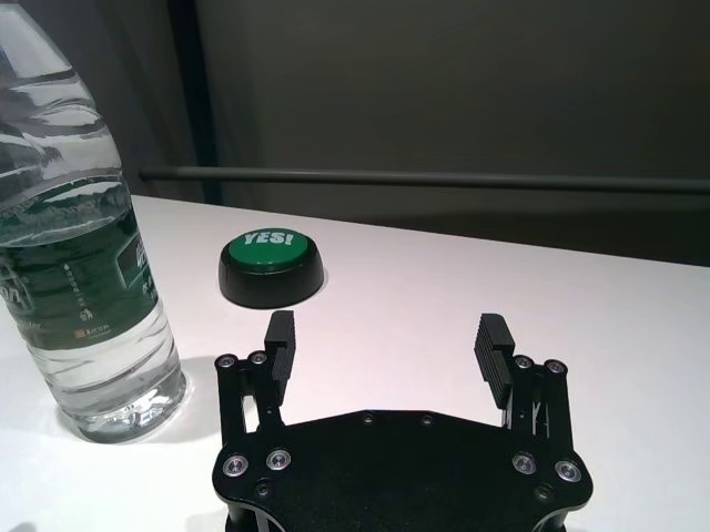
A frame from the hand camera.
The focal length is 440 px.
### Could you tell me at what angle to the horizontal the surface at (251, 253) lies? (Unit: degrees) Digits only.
13

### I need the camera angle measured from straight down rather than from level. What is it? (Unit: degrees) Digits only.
60

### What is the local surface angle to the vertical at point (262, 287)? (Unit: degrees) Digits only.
10

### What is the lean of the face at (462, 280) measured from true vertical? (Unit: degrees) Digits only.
90

